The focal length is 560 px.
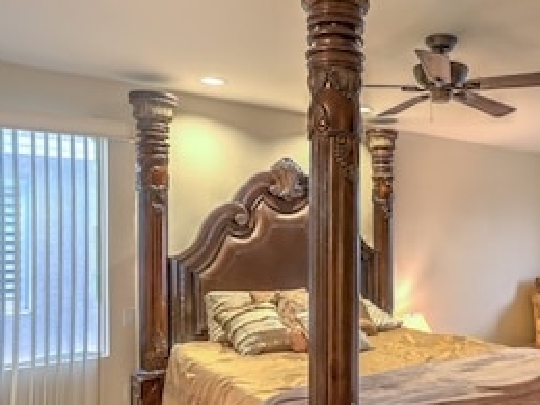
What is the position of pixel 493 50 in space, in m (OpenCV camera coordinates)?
(1.22, -0.83, 2.94)

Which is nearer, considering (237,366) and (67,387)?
(237,366)

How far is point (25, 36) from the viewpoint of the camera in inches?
128

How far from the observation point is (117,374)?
3.90 meters

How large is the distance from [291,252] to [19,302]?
1.72 m

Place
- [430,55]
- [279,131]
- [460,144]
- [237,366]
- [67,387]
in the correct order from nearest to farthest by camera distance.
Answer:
[430,55] < [237,366] < [67,387] < [279,131] < [460,144]

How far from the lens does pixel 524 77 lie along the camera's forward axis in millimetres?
2509

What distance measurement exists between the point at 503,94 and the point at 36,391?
3.61m

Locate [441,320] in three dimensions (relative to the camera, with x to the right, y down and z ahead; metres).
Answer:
(1.74, 1.20, 5.36)

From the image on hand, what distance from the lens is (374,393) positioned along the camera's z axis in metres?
2.49

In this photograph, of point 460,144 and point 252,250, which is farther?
point 460,144

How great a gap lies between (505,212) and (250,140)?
3.20m

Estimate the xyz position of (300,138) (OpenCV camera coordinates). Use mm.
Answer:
(287, -503, 4624)

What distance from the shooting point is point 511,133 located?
17.0 ft

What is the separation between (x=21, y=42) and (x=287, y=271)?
2.11 m

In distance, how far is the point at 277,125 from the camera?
15.0 feet

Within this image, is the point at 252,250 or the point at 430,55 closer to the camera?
the point at 430,55

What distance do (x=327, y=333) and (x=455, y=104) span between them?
2.85 meters

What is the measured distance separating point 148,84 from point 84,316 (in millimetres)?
1546

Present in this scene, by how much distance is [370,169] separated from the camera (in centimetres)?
493

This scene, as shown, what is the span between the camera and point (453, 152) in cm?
555

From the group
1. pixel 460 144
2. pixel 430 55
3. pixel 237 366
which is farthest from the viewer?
pixel 460 144

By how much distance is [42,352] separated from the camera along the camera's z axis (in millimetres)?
3699
